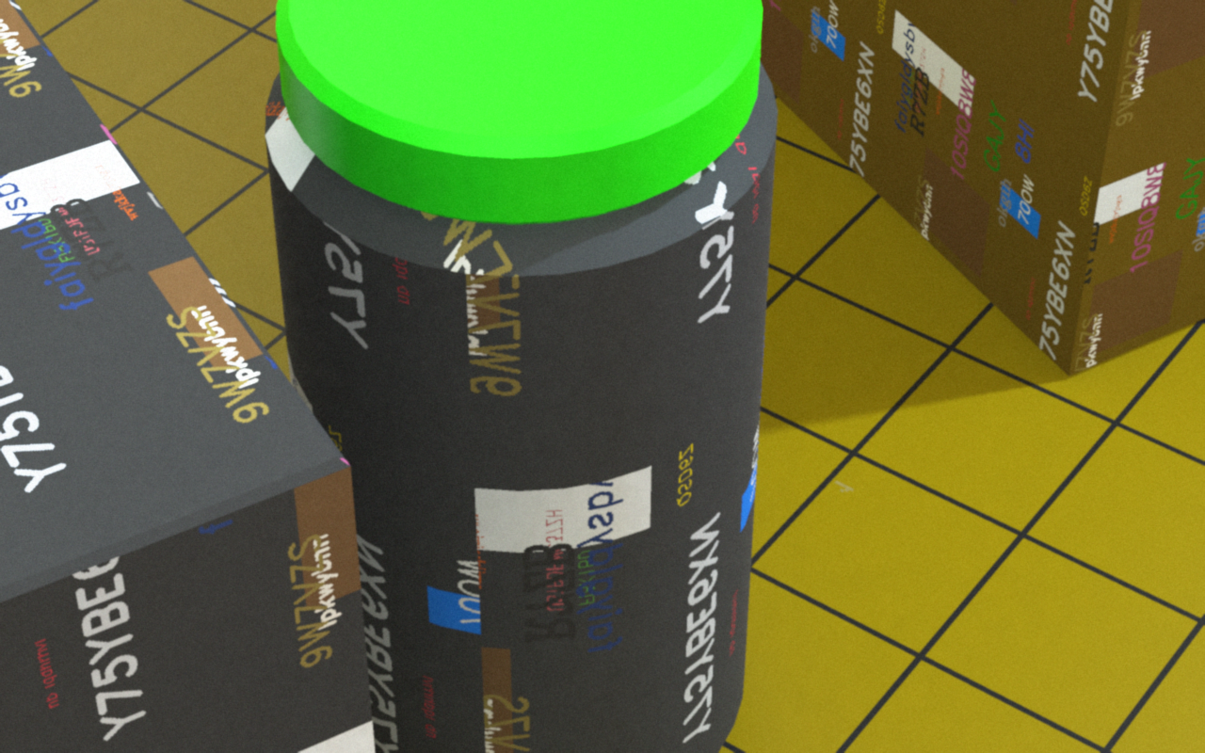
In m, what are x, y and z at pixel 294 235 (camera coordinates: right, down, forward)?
(-0.044, -0.020, 0.386)

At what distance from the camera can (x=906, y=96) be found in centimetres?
56.0

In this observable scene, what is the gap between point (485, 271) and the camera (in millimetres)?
367

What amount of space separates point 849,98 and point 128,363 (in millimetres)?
363

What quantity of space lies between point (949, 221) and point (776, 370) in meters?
0.051

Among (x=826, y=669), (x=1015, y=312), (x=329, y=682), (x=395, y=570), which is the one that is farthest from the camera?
(x=1015, y=312)

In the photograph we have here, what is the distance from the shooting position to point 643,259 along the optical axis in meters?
0.371

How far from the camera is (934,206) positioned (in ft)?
1.854

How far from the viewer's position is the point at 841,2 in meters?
0.570

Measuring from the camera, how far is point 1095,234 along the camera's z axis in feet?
1.697

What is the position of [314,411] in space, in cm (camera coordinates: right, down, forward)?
(-4.3, 0.5, 40.8)

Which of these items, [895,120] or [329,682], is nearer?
[329,682]

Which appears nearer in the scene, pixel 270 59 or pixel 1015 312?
pixel 1015 312

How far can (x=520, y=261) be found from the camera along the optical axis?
36.7 cm

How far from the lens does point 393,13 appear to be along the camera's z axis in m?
0.377

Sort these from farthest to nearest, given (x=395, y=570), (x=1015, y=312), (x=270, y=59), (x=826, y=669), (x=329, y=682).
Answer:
1. (x=270, y=59)
2. (x=1015, y=312)
3. (x=826, y=669)
4. (x=395, y=570)
5. (x=329, y=682)

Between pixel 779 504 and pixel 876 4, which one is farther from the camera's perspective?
pixel 876 4

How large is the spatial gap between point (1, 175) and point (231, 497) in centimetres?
5.0

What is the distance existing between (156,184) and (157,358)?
35.8cm

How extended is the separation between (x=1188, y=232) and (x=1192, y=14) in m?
0.057

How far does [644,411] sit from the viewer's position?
39.1 cm

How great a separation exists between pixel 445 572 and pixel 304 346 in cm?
4.1

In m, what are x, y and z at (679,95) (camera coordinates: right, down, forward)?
(0.010, -0.038, 0.364)
